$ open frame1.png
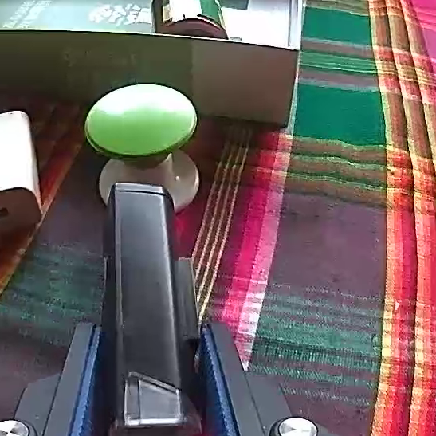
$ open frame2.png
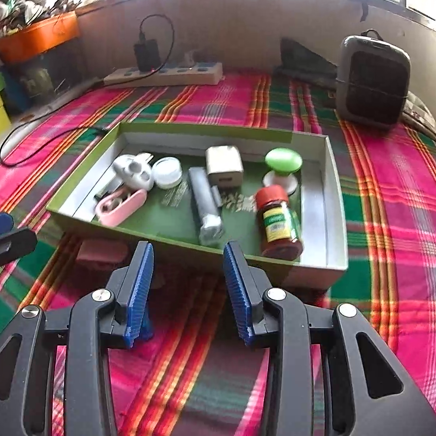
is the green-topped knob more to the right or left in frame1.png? left
